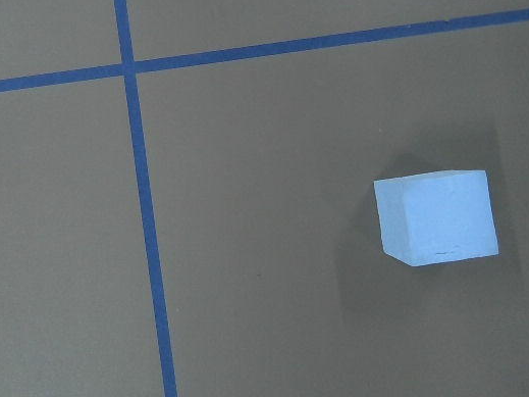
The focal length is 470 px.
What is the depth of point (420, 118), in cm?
39.1
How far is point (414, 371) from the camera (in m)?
0.384
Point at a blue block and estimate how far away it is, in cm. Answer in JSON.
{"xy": [437, 217], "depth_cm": 32.6}
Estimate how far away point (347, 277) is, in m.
0.387
